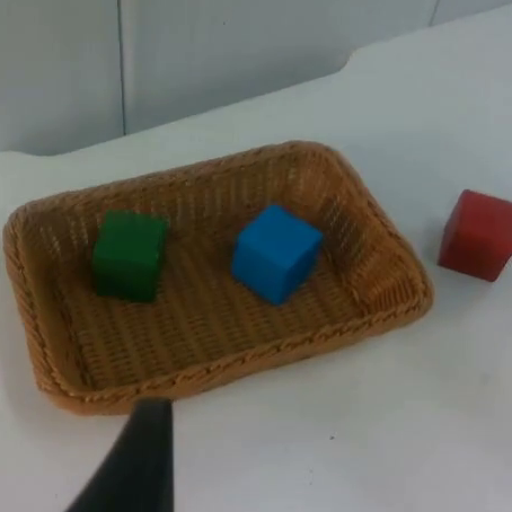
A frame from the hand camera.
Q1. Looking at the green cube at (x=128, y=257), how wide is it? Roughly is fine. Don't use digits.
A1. five centimetres

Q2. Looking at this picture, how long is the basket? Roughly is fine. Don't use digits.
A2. twenty-nine centimetres

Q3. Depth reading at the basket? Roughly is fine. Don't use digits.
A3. fifty-two centimetres

